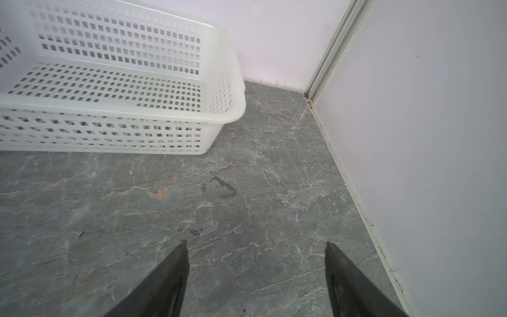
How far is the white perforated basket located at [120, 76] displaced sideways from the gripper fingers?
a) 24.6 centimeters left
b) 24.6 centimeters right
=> a)
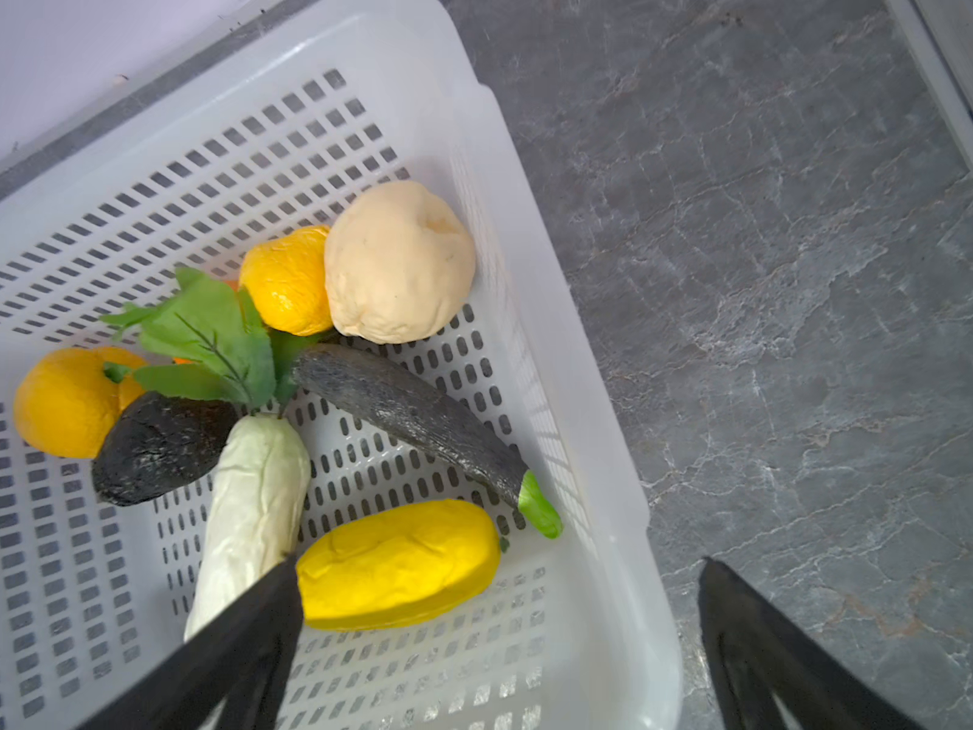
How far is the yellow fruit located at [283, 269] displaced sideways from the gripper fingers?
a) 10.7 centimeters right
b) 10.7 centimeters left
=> b)
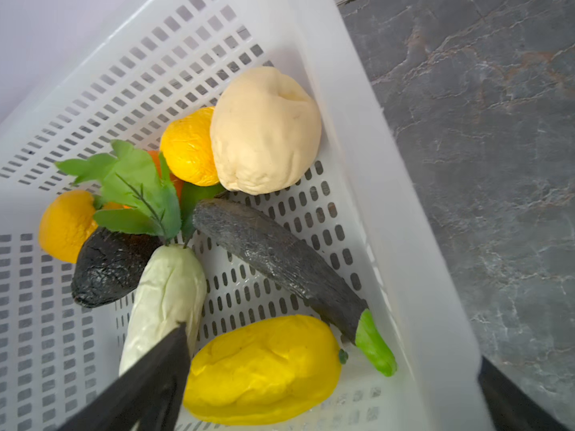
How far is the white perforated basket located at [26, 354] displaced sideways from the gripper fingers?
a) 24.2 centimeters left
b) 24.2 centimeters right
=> a)
